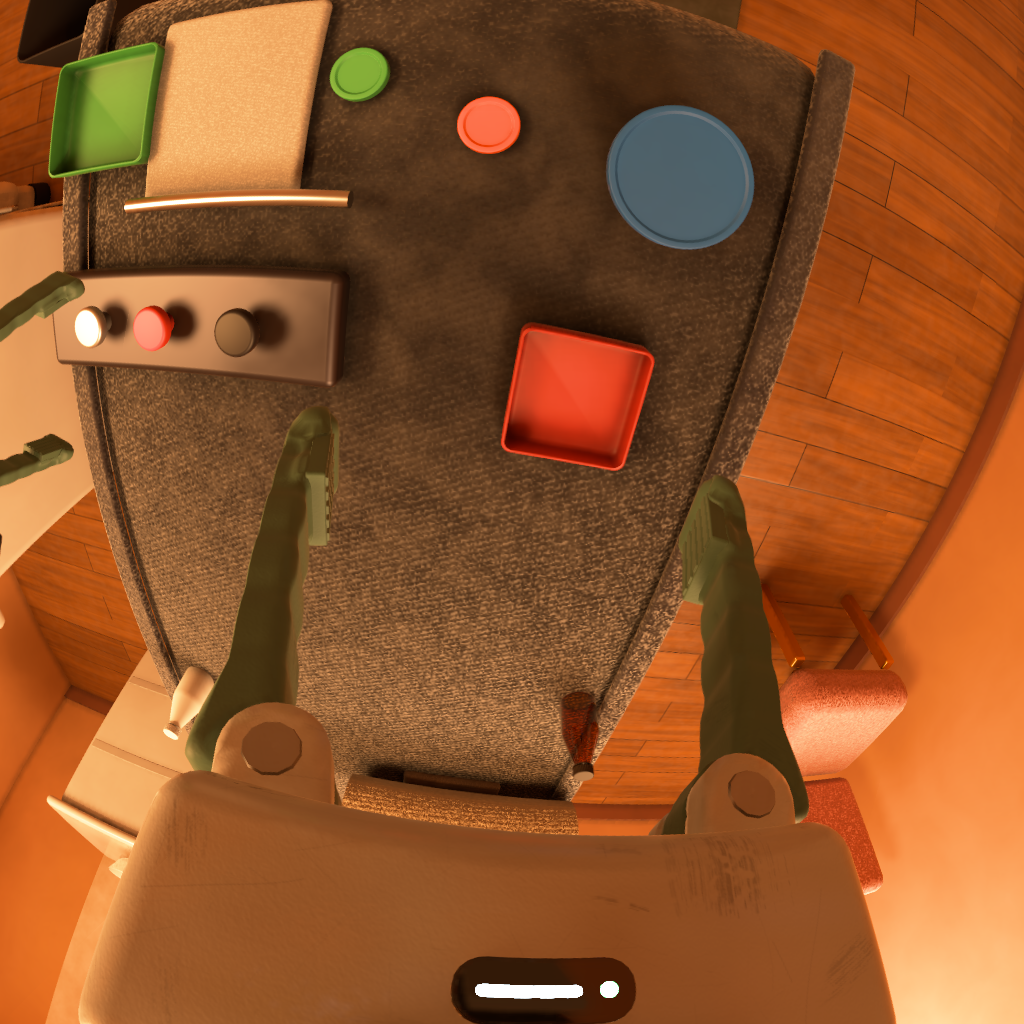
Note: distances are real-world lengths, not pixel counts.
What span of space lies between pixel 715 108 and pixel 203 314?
503 mm

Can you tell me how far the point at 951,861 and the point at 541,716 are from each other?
1525 mm

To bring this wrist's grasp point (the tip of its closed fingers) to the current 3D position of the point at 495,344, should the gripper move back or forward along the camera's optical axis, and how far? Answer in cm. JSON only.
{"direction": "forward", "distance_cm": 27.5}

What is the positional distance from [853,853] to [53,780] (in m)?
3.467

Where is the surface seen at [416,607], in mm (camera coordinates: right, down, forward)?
(-119, 119, 624)

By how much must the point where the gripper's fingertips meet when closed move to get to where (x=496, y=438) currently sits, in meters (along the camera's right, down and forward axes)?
(-0.018, -0.061, 0.326)

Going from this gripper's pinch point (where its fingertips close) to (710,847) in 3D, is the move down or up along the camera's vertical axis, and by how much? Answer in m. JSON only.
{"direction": "down", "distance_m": 0.055}

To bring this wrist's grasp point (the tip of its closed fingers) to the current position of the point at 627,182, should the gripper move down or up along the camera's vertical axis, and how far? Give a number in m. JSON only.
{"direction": "up", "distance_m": 0.222}

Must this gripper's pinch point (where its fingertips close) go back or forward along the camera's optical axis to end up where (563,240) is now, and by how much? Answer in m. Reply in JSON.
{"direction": "forward", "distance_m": 0.223}

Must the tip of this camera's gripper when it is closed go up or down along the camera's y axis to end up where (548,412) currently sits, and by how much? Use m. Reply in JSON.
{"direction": "up", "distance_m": 0.084}

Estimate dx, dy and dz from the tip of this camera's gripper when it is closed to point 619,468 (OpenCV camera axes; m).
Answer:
(0.101, -0.030, 0.307)

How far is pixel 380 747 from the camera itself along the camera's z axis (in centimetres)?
80.9

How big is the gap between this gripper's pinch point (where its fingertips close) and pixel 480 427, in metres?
0.329

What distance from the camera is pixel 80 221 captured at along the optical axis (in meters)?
0.347

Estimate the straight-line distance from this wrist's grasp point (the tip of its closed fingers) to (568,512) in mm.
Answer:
374

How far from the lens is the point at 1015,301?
0.944 metres

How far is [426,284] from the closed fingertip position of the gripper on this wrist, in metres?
0.322

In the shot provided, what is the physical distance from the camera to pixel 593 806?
7.562 feet

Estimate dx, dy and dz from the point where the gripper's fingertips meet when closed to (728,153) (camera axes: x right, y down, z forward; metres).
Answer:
(0.155, -0.249, 0.108)

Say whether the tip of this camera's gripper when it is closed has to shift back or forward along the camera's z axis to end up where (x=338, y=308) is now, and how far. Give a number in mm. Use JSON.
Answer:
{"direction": "forward", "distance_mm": 228}
